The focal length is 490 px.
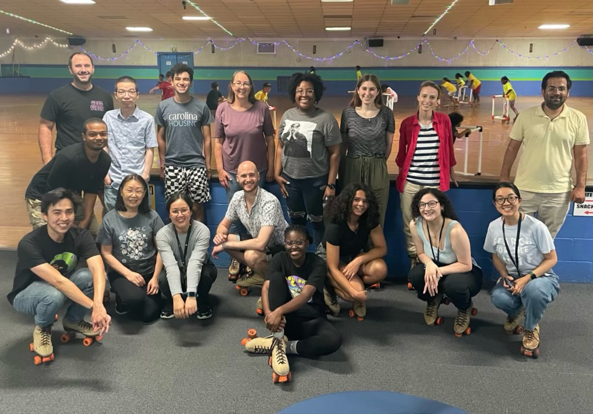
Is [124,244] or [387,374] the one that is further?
[124,244]

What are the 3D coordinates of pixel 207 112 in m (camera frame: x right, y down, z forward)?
(-0.65, -0.68, 3.53)

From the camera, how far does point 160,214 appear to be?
3.98 meters

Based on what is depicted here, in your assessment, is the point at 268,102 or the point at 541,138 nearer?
the point at 541,138

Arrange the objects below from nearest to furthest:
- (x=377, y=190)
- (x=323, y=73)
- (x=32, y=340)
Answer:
(x=32, y=340), (x=377, y=190), (x=323, y=73)

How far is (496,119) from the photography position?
37.6ft

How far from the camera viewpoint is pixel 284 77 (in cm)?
2133

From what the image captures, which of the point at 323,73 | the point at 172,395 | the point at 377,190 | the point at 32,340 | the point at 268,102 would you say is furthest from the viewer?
the point at 323,73

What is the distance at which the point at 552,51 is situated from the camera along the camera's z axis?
20844 mm

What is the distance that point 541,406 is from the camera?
2.23 m

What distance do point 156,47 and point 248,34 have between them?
487 centimetres

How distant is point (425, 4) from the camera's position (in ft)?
41.4

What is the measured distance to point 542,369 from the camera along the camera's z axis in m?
2.55

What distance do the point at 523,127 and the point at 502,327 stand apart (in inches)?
51.0

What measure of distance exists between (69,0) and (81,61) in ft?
37.7

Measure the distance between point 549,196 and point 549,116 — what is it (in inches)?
20.3

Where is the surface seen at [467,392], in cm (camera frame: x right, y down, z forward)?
(82, 89, 234)

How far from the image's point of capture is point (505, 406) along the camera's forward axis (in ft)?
7.33

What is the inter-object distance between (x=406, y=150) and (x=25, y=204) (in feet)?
13.1

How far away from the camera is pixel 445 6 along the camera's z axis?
42.1ft

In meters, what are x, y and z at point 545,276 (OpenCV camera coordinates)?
(1.41, 0.39, 2.77)

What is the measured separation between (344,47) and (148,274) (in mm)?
19911

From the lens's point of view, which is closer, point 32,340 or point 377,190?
point 32,340
